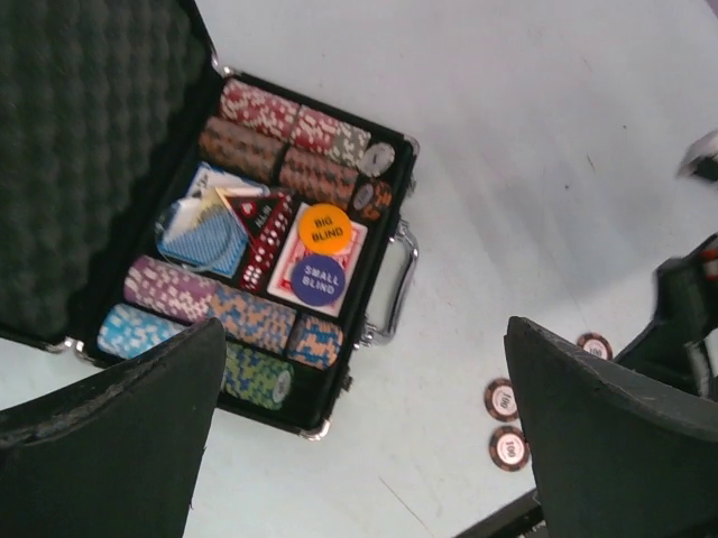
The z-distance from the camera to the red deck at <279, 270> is 16.8 inches.
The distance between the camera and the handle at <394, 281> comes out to 18.3 inches.
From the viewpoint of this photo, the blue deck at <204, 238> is 16.4 inches away.
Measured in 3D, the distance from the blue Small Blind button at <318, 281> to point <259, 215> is 3.1 inches.
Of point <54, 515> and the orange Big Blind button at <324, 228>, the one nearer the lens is point <54, 515>.
